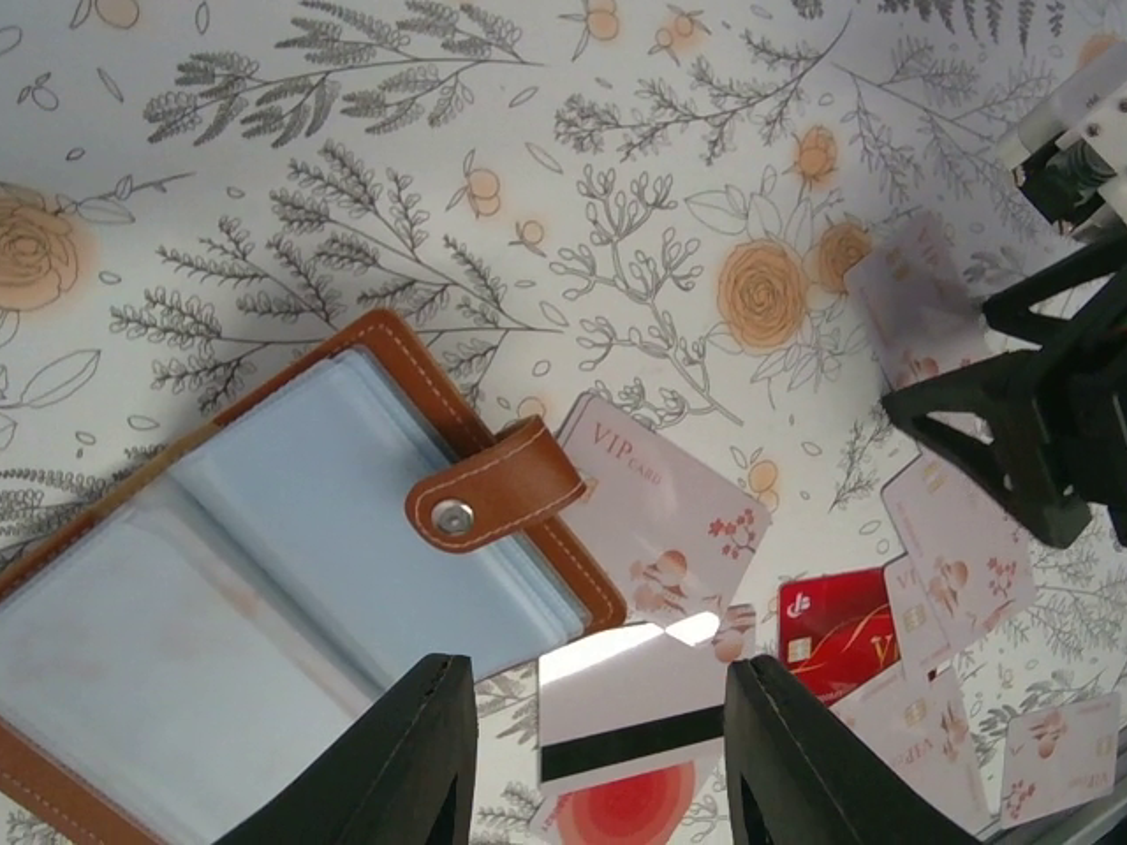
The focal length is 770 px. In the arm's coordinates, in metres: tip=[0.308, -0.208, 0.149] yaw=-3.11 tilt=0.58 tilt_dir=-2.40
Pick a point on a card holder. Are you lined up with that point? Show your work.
Card holder: pixel (335, 541)
Going straight down, the gripper lands at: (428, 543)
Error right in the picture ≈ -0.019 m
Error up in the picture ≈ -0.001 m
Picture right, in the arm's axes = (cos(yaw), sin(yaw)) = (cos(-3.11), sin(-3.11)) = (-1.000, -0.032)
Picture up, in the arm's axes = (-sin(yaw), cos(yaw)) = (0.032, -1.000)
Move = error right × picture right + error up × picture up = -0.019 × (-1.000, -0.032) + (-0.001) × (0.032, -1.000) = (0.019, 0.002) m
New position = tip + move = (0.308, -0.208) + (0.019, 0.002) = (0.327, -0.206) m
Length of the move = √(0.019² + 0.002²) = 0.019 m
Lined up (within 0.02 m)? 0.019 < 0.02, so yes
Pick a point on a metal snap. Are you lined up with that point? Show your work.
Metal snap: pixel (453, 511)
Going straight down, the gripper lands at: (428, 543)
Error right in the picture ≈ 0.005 m
Error up in the picture ≈ 0.008 m
Picture right, in the arm's axes = (cos(yaw), sin(yaw)) = (cos(-3.11), sin(-3.11)) = (-1.000, -0.032)
Picture up, in the arm's axes = (-sin(yaw), cos(yaw)) = (0.032, -1.000)
Move = error right × picture right + error up × picture up = 0.005 × (-1.000, -0.032) + 0.008 × (0.032, -1.000) = (-0.005, -0.008) m
New position = tip + move = (0.308, -0.208) + (-0.005, -0.008) = (0.303, -0.216) m
Length of the move = √((-0.005)² + (-0.008)²) = 0.009 m
Lined up (within 0.02 m)? 0.009 < 0.02, so yes
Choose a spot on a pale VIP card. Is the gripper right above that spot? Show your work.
Pale VIP card: pixel (1066, 738)
Going straight down, the gripper lands at: (428, 543)
Error right in the picture ≈ 0.320 m
Error up in the picture ≈ -0.145 m
Picture right, in the arm's axes = (cos(yaw), sin(yaw)) = (cos(-3.11), sin(-3.11)) = (-1.000, -0.032)
Picture up, in the arm's axes = (-sin(yaw), cos(yaw)) = (0.032, -1.000)
Move = error right × picture right + error up × picture up = 0.320 × (-1.000, -0.032) + (-0.145) × (0.032, -1.000) = (-0.325, 0.135) m
New position = tip + move = (0.308, -0.208) + (-0.325, 0.135) = (-0.017, -0.073) m
Length of the move = √((-0.325)² + 0.135²) = 0.352 m
Lined up (within 0.02 m)? 0.352 ≥ 0.02, so no
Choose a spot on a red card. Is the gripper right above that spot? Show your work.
Red card: pixel (837, 638)
Going straight down, the gripper lands at: (428, 543)
Error right in the picture ≈ 0.171 m
Error up in the picture ≈ -0.067 m
Picture right, in the arm's axes = (cos(yaw), sin(yaw)) = (cos(-3.11), sin(-3.11)) = (-1.000, -0.032)
Picture up, in the arm's axes = (-sin(yaw), cos(yaw)) = (0.032, -1.000)
Move = error right × picture right + error up × picture up = 0.171 × (-1.000, -0.032) + (-0.067) × (0.032, -1.000) = (-0.173, 0.062) m
New position = tip + move = (0.308, -0.208) + (-0.173, 0.062) = (0.135, -0.146) m
Length of the move = √((-0.173)² + 0.062²) = 0.184 m
Lined up (within 0.02 m)? 0.184 ≥ 0.02, so no
